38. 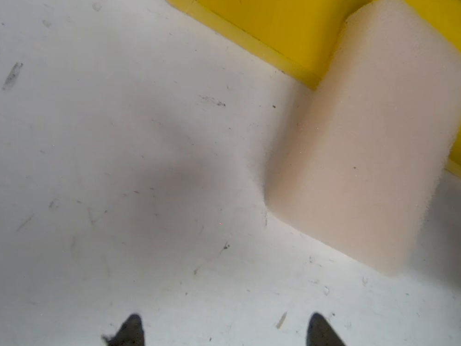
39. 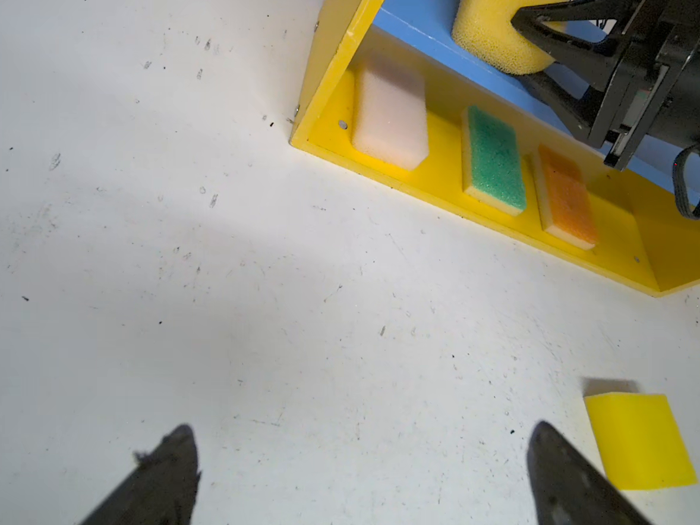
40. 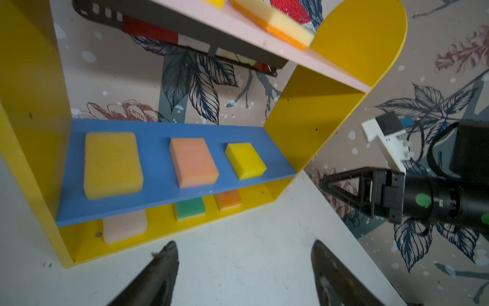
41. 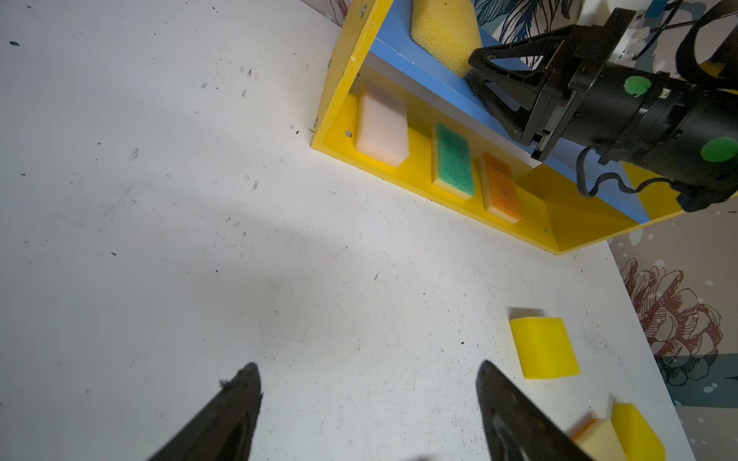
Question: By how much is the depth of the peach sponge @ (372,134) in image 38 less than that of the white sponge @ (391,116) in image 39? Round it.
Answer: 9 in.

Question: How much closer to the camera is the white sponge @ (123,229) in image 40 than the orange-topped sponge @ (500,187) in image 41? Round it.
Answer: 5 in.

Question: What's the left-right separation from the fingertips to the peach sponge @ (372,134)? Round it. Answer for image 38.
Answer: 3 in right.

